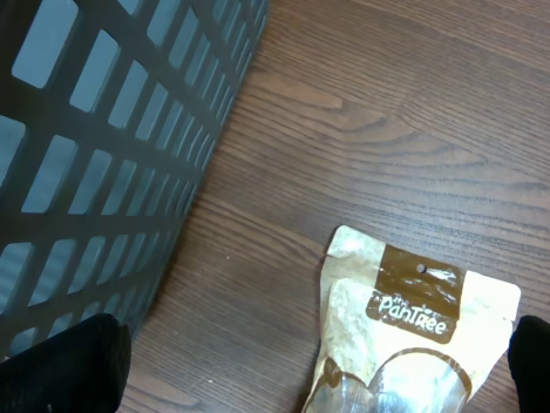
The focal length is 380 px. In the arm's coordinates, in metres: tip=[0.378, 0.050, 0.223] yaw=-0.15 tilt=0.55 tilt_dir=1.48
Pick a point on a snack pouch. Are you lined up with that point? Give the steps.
Snack pouch: at (418, 315)
Where the gripper would land: (314, 269)
Error right in the picture ≈ 0.082 m
Error up in the picture ≈ -0.033 m
Picture right, in the arm's axes = (cos(yaw), sin(yaw)) = (cos(-0.15), sin(-0.15)) = (0.989, -0.149)
Picture up, in the arm's axes = (-sin(yaw), cos(yaw)) = (0.149, 0.989)
Move = error right * picture right + error up * picture up = 0.082 * (0.989, -0.149) + (-0.033) * (0.149, 0.989) = (0.076, -0.045) m
Target = tip + move = (0.378, 0.050) + (0.076, -0.045) = (0.454, 0.005) m
Length of the move = sqrt(0.076^2 + (-0.045)^2) = 0.088 m
Lined up (within 0.02 m)? 0.088 >= 0.02, so no
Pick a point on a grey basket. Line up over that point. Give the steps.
Grey basket: at (87, 78)
Where the gripper would land: (314, 269)
Error right in the picture ≈ -0.072 m
Error up in the picture ≈ 0.076 m
Picture right, in the arm's axes = (cos(yaw), sin(yaw)) = (cos(-0.15), sin(-0.15)) = (0.989, -0.149)
Picture up, in the arm's axes = (-sin(yaw), cos(yaw)) = (0.149, 0.989)
Move = error right * picture right + error up * picture up = -0.072 * (0.989, -0.149) + 0.076 * (0.149, 0.989) = (-0.060, 0.086) m
Target = tip + move = (0.378, 0.050) + (-0.060, 0.086) = (0.318, 0.136) m
Length of the move = sqrt((-0.060)^2 + 0.086^2) = 0.105 m
Lined up before moving (within 0.02 m)? 0.105 >= 0.02, so no
